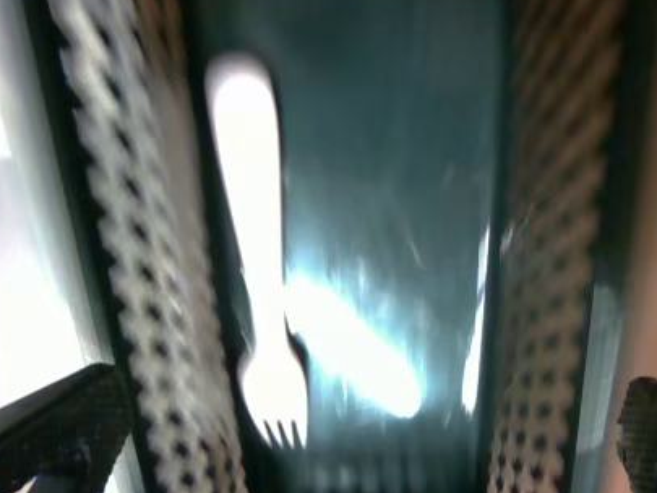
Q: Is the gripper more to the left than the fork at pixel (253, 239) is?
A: No
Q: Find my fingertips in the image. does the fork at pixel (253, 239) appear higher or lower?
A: Higher
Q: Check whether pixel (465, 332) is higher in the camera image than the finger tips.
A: Yes
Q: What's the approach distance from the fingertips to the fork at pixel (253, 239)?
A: 107 mm
